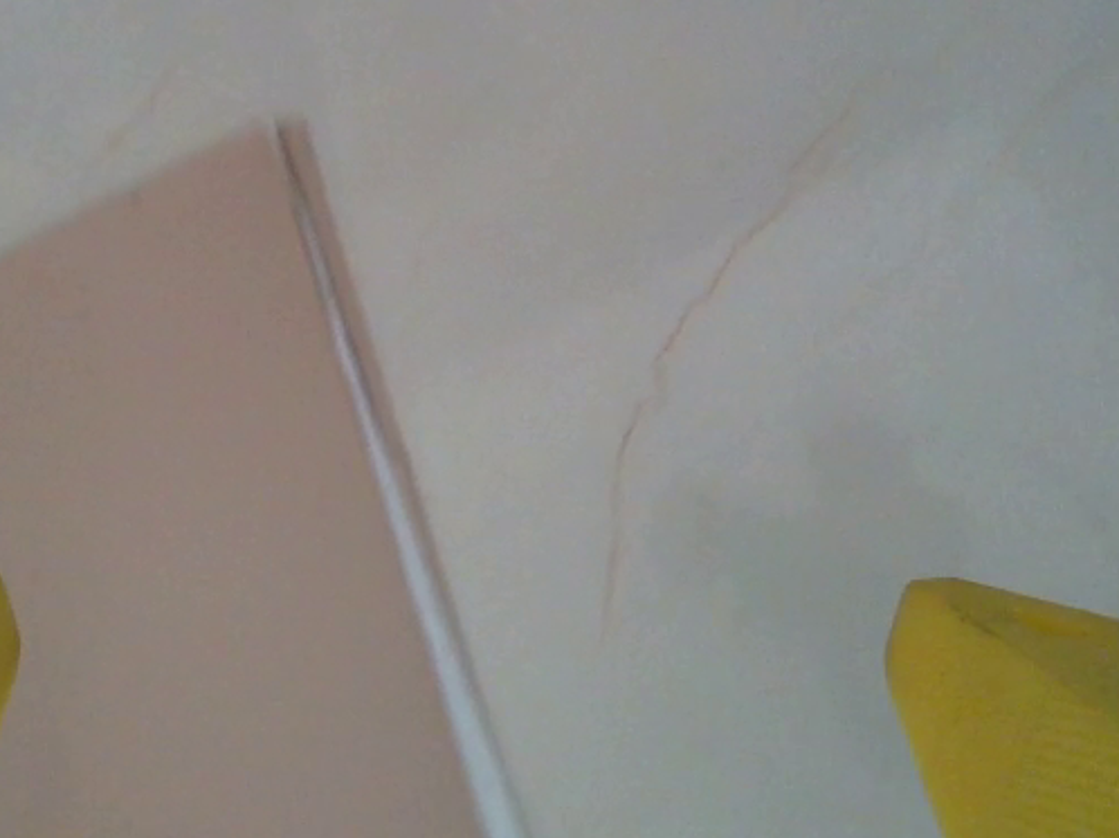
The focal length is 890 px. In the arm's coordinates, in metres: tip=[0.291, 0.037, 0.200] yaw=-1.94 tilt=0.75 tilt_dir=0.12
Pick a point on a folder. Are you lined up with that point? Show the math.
Folder: at (151, 529)
Spot straight below the gripper: (698, 523)
Gap right in the image ≈ -0.208 m
Gap up in the image ≈ -0.009 m
Image right, in the arm's axes = (cos(yaw), sin(yaw)) = (cos(-1.94), sin(-1.94)) = (-0.361, -0.933)
Image up, in the arm's axes = (-sin(yaw), cos(yaw)) = (0.933, -0.361)
Move = gap right × image right + gap up × image up = -0.208 × (-0.361, -0.933) + (-0.009) × (0.933, -0.361) = (0.067, 0.197) m
Goal = tip + move = (0.291, 0.037) + (0.067, 0.197) = (0.358, 0.234) m
Distance to move = √(0.067² + 0.197²) = 0.208 m
Lined up (within 0.02 m)? 0.208 ≥ 0.02, so no
